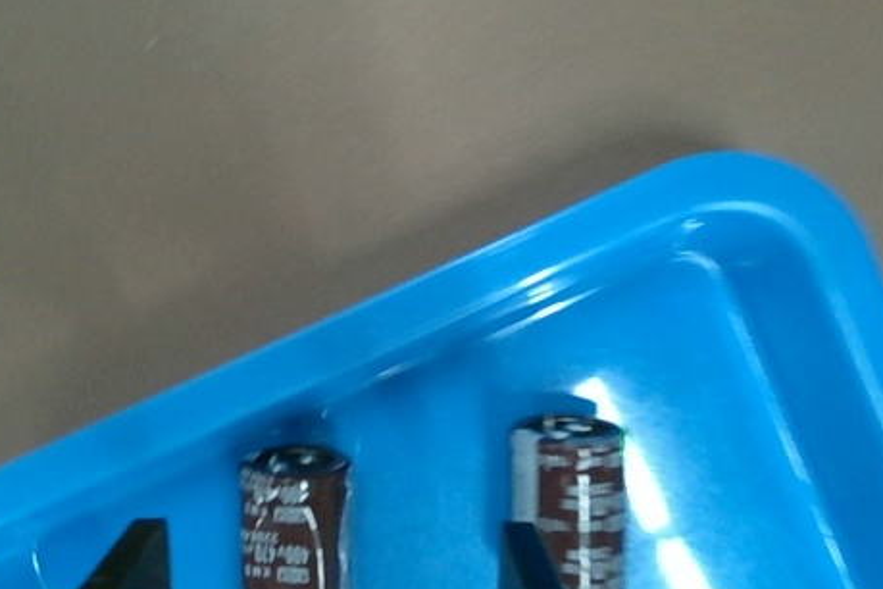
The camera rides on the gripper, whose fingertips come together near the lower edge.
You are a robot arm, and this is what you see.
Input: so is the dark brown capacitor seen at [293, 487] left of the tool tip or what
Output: Yes
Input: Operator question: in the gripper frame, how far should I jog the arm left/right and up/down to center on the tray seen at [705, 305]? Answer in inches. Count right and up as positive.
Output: (3.9, 2.2)
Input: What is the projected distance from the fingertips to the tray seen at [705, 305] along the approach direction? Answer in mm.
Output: 44
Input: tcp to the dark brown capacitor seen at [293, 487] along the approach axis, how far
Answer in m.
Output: 0.020
